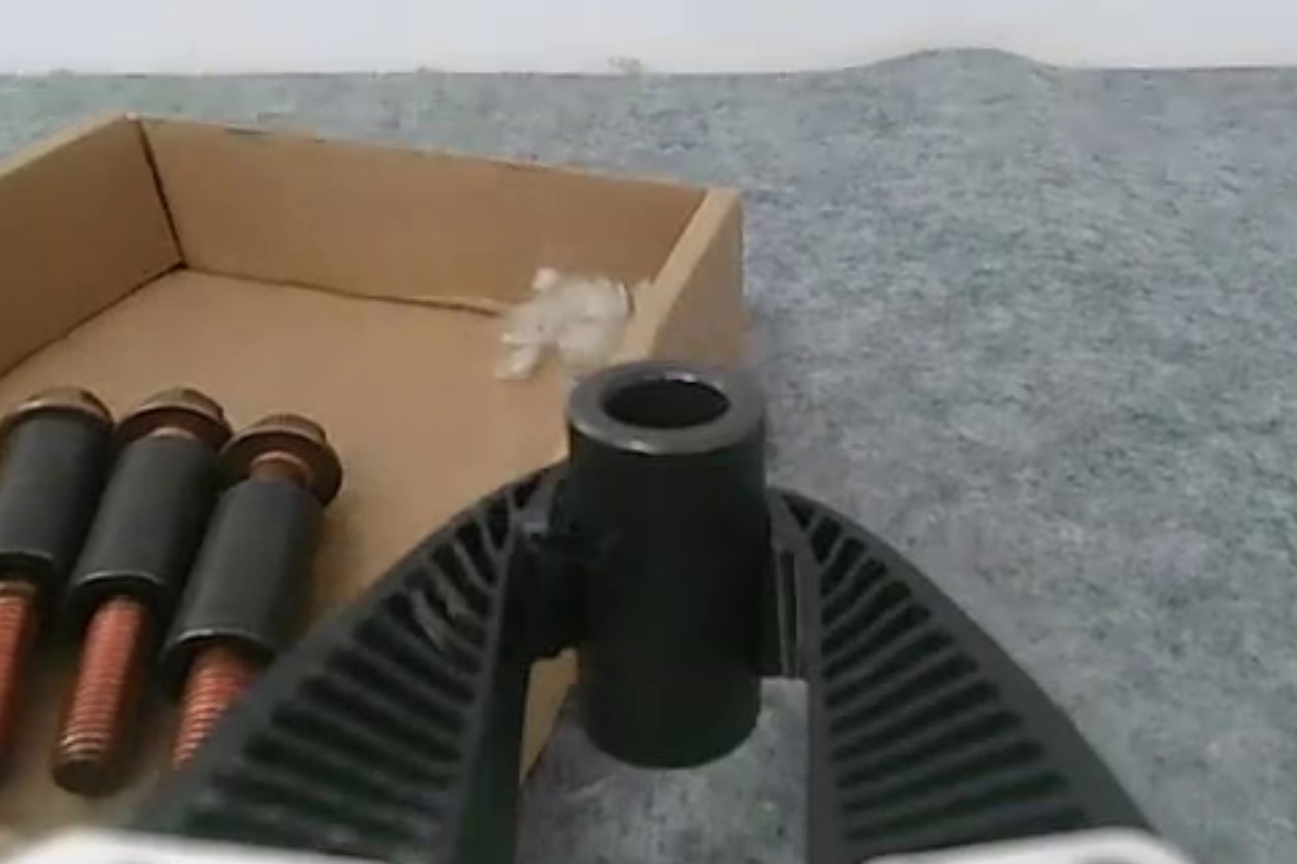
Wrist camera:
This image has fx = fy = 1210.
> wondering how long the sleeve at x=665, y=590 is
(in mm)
~38 millimetres
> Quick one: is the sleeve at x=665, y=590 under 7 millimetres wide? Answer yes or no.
no
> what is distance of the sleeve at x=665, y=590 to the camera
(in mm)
~110 millimetres
